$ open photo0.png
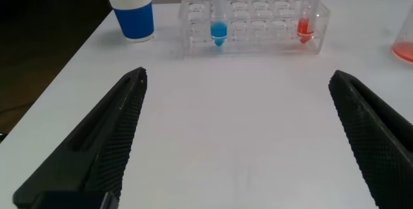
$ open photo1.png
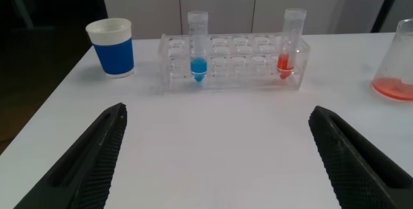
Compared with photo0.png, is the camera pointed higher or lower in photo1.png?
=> higher
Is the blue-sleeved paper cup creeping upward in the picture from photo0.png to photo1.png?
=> no
